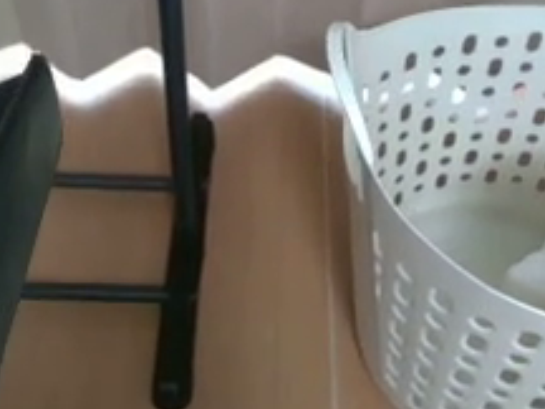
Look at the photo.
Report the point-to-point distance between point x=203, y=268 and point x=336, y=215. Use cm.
18.7cm
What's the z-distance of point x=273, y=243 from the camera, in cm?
101.1cm
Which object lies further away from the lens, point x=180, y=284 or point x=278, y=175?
point x=278, y=175
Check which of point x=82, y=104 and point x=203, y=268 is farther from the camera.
point x=82, y=104
